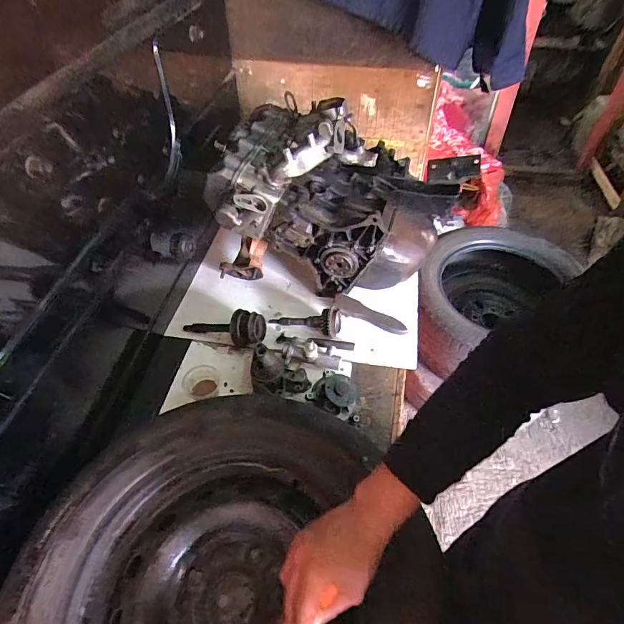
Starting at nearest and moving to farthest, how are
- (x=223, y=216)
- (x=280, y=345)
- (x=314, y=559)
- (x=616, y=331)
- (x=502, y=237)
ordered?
1. (x=314, y=559)
2. (x=616, y=331)
3. (x=223, y=216)
4. (x=280, y=345)
5. (x=502, y=237)

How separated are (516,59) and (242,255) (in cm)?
74.4

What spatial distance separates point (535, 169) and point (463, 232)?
3.810 ft

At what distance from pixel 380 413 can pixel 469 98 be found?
2.106 meters

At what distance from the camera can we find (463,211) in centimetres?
192.1

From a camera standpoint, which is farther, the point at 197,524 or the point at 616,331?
the point at 197,524

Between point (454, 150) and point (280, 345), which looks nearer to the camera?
point (280, 345)

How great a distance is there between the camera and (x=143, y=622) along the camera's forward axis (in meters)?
0.508

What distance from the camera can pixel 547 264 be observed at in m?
1.379

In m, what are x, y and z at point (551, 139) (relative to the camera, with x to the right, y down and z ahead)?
(1.349, -0.970, 2.326)

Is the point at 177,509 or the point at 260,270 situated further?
the point at 260,270

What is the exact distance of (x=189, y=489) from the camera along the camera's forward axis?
60.4 centimetres

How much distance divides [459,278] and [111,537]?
48.57 inches

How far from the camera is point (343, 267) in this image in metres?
0.873

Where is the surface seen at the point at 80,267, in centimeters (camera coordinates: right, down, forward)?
(-48.4, -9.4, 86.3)

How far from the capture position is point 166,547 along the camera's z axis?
543mm

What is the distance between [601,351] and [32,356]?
3.017 ft

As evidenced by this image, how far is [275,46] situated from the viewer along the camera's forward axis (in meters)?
1.076

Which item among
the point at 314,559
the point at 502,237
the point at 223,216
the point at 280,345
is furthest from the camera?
the point at 502,237

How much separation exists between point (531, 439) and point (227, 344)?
25.15 inches

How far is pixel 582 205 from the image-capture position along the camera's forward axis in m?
2.041

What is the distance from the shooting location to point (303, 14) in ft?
2.872

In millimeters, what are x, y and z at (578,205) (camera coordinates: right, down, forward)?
(1320, -530, 2043)
